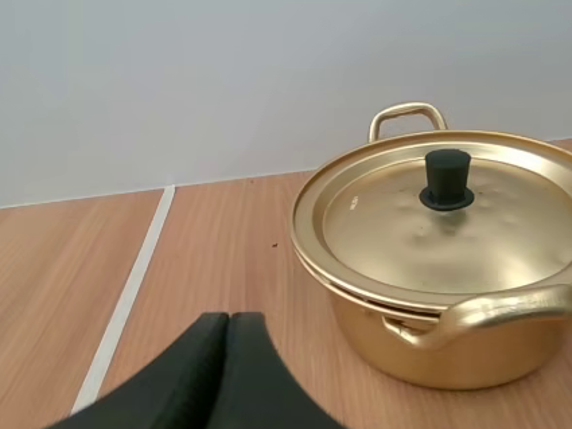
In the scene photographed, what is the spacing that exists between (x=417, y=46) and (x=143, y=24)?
0.748 ft

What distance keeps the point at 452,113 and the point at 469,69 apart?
0.135 ft

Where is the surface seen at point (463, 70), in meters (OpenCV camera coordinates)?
(0.152, -0.124, 0.446)

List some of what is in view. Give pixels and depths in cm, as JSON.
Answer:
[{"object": "lid", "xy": [498, 222], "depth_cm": 25.5}]

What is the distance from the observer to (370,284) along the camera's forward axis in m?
0.237

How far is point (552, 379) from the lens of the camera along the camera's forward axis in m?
0.261

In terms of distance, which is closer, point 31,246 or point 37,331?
point 37,331

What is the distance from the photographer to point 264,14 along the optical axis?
0.423 meters

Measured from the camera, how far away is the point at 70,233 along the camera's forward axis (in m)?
0.463

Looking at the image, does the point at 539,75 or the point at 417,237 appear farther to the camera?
the point at 539,75

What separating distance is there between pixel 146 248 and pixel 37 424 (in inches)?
6.59

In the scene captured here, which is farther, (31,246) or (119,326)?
(31,246)

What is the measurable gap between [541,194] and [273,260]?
0.611 ft

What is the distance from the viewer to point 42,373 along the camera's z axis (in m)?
0.318

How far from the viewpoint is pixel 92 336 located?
34.0cm

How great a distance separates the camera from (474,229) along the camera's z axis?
253mm

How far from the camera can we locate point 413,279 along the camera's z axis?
0.237 meters

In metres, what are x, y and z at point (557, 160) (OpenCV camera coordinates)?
(0.157, -0.031, 0.298)
